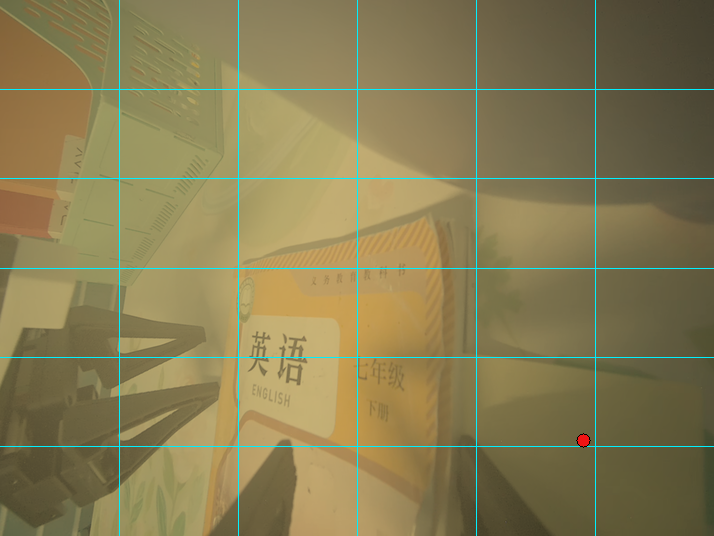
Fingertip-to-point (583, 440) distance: 0.06 m.
